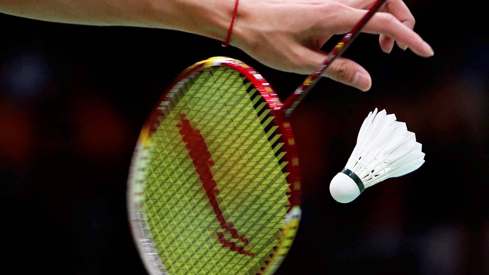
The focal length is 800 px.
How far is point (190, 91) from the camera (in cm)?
70.2
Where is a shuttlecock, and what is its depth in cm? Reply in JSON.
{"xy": [377, 156], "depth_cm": 69.8}
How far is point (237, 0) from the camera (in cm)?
63.5
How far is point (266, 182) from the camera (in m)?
0.628
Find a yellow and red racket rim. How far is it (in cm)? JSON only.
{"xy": [283, 138], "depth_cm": 59.6}
